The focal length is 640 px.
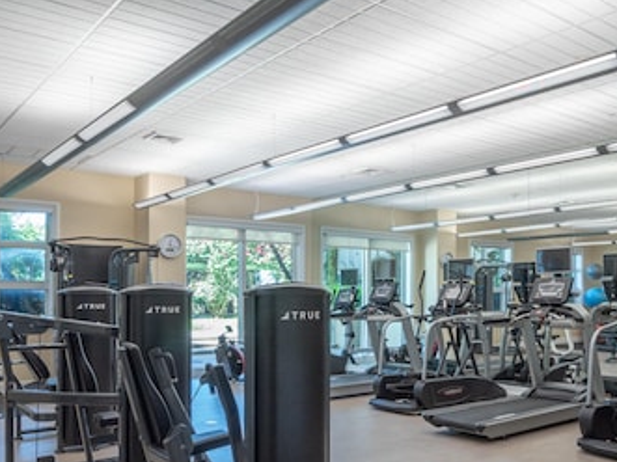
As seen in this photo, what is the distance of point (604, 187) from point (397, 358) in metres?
5.15

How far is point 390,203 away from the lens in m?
14.3

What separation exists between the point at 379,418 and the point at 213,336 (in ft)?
18.9

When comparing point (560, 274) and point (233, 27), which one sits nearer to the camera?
point (233, 27)

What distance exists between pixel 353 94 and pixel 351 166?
11.1 ft

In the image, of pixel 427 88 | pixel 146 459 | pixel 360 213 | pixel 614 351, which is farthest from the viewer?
pixel 360 213

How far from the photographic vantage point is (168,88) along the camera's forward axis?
15.3 ft

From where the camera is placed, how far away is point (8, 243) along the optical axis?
395 inches

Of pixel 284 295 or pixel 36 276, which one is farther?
pixel 36 276

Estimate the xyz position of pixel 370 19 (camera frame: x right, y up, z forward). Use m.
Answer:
(0.49, 1.63, 4.99)

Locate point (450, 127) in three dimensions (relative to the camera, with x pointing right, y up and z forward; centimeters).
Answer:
(177, 128, 784)

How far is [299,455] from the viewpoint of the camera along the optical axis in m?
3.28

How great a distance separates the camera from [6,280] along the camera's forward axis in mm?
9963

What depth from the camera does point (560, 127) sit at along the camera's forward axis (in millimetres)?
7834

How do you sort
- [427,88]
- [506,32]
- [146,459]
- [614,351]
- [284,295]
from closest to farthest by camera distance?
[284,295]
[146,459]
[506,32]
[427,88]
[614,351]

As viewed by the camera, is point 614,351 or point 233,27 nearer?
point 233,27

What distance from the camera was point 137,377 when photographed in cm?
372

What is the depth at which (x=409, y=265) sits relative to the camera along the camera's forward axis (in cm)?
1542

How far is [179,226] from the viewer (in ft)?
36.2

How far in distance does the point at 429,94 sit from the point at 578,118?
81.0 inches

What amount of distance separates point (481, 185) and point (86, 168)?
6845 mm

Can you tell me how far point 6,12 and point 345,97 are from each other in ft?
10.7

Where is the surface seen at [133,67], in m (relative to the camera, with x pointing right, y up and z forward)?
(-1.59, 1.49, 6.09)
